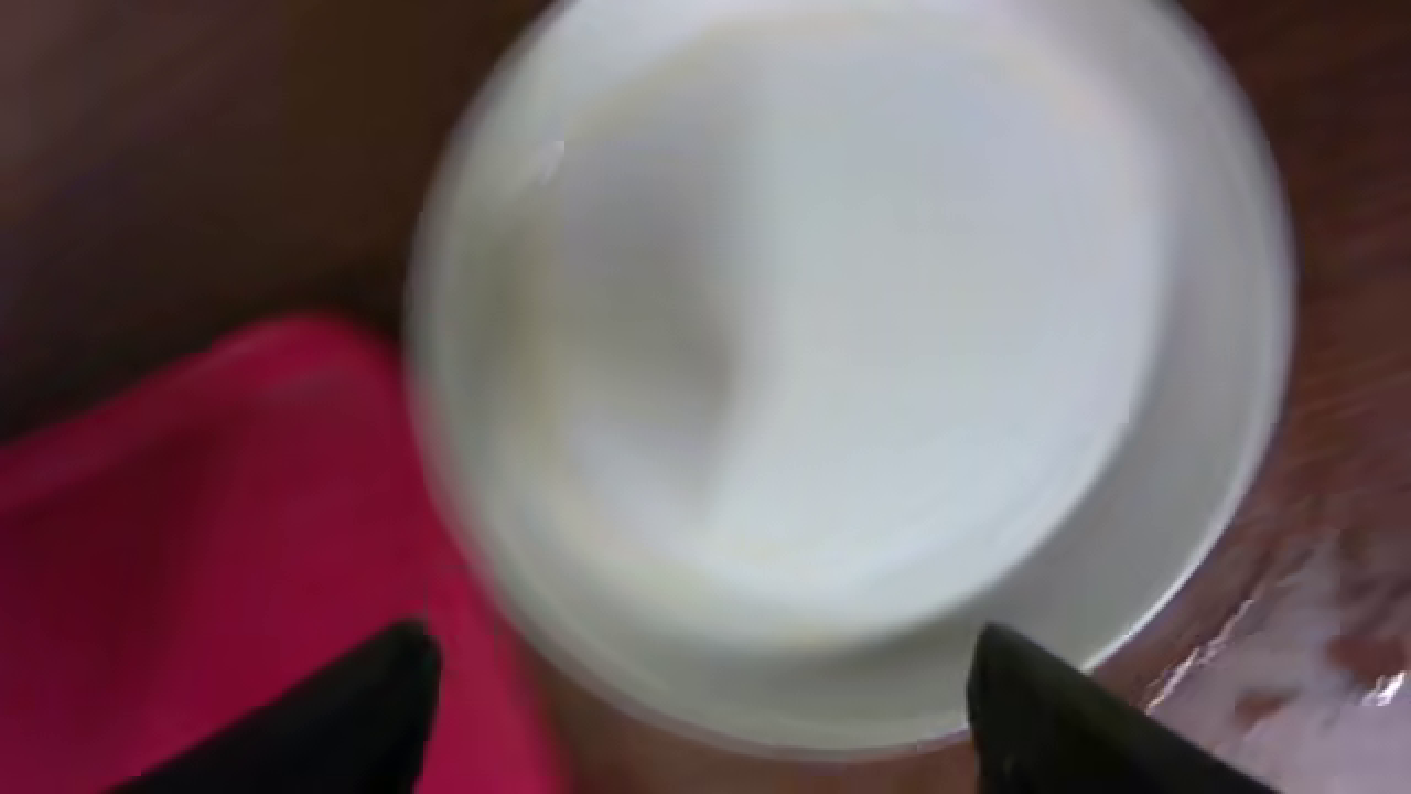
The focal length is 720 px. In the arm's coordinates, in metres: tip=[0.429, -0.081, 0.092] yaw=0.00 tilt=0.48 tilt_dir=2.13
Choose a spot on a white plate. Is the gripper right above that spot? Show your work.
White plate: pixel (1017, 135)
Spot straight below the gripper: (798, 517)
Gap right in the image ~ 0.051 m
Gap up in the image ~ 0.095 m
Image right, in the arm's axes = (cos(yaw), sin(yaw)) = (cos(0.00), sin(0.00)) = (1.000, 0.000)
Image up, in the arm's axes = (-sin(yaw), cos(yaw)) = (0.000, 1.000)
Move = gap right * image right + gap up * image up = 0.051 * (1.000, 0.000) + 0.095 * (0.000, 1.000) = (0.051, 0.095) m
Goal = tip + move = (0.429, -0.081) + (0.051, 0.095) = (0.480, 0.014) m
Distance to move = sqrt(0.051**2 + 0.095**2) = 0.108 m
Lined up (within 0.02 m)? 0.108 >= 0.02, so no
